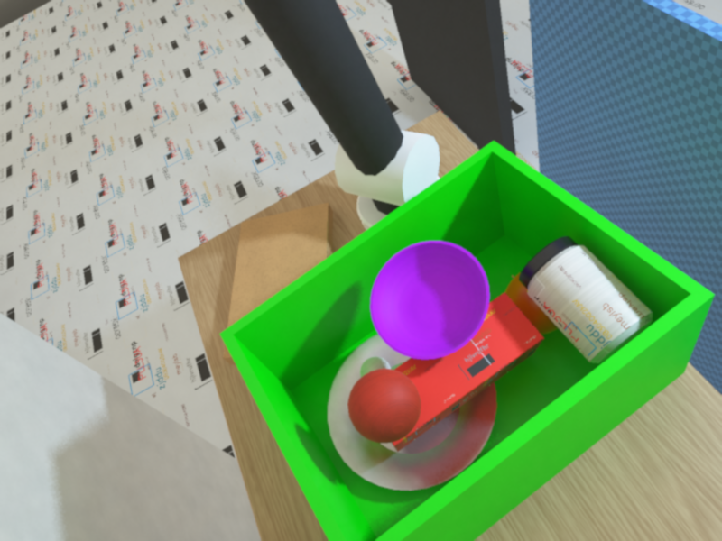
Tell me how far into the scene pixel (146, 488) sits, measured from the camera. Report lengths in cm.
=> roughly 106.2 cm
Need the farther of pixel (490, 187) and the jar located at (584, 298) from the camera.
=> pixel (490, 187)
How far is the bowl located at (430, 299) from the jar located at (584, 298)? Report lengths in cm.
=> roughly 16.6 cm
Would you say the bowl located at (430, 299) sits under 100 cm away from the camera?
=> yes
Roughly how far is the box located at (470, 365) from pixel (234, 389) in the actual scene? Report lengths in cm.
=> roughly 36.1 cm
